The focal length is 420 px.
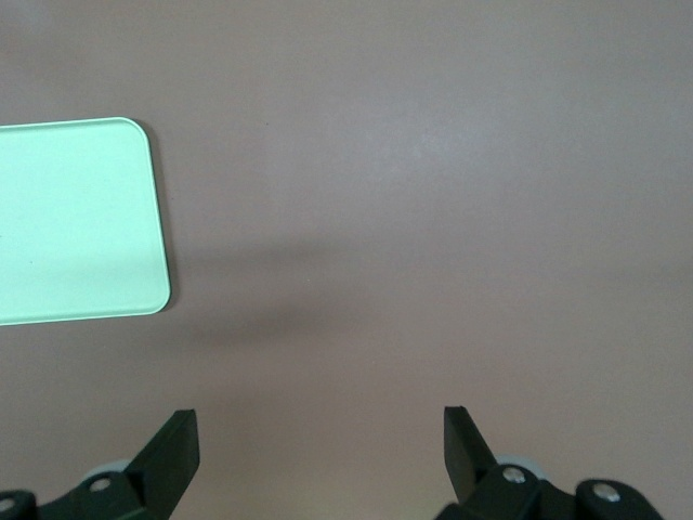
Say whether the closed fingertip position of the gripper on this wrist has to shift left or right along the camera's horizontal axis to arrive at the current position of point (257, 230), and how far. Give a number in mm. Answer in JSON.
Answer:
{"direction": "left", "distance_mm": 114}

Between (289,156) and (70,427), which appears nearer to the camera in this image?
(289,156)

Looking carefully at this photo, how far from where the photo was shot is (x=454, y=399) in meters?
0.615

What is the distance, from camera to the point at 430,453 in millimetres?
631

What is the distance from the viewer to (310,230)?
0.571m

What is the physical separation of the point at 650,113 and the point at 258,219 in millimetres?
535

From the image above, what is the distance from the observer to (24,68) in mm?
535

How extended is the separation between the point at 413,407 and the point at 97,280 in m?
0.485

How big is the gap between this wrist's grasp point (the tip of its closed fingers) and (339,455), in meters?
0.523

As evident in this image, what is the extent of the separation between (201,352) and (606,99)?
0.649 meters

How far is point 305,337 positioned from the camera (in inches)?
23.55

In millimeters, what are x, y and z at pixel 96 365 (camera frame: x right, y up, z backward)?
(-368, -152, -607)

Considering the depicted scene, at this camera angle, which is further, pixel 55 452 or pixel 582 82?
pixel 55 452

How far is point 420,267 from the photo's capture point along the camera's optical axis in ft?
1.902

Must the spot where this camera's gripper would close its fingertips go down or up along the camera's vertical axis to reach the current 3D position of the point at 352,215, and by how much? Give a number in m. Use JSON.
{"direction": "up", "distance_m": 0.123}

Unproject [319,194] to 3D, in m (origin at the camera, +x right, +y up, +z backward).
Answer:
(-0.039, 0.090, -0.562)

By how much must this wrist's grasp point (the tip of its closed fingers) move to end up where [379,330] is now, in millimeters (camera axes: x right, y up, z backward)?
(54, -39, -432)

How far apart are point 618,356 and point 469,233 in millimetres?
290

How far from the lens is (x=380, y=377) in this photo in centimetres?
60.9

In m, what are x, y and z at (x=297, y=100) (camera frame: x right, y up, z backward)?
(-0.067, 0.209, -0.541)

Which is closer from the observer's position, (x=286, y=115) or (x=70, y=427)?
(x=286, y=115)

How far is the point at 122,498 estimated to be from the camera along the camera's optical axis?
3.87 inches

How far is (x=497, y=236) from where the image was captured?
1.877ft

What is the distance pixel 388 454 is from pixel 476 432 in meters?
0.558

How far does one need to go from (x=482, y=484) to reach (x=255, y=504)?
657 millimetres
